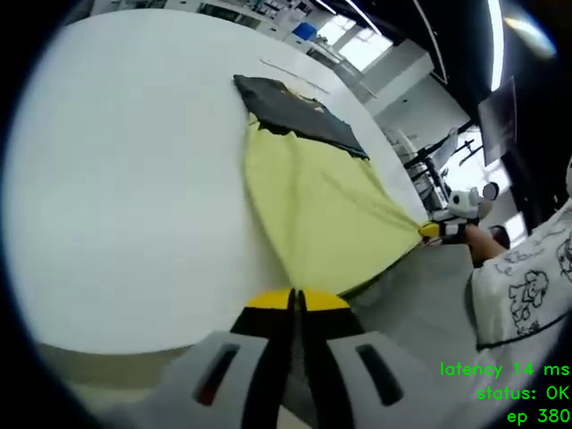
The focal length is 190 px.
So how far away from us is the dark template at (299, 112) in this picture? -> About 0.336 m.
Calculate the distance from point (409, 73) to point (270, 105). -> About 4.821 m.
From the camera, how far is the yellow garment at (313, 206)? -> About 0.216 m.
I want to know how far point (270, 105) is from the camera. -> About 0.289 m.
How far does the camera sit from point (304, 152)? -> About 0.262 m.
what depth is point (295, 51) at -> About 0.788 m.
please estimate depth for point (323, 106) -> About 0.443 m.
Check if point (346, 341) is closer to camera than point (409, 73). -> Yes.
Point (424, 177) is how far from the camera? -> About 1.817 m.
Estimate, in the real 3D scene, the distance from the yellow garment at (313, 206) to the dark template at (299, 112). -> About 0.223 m.
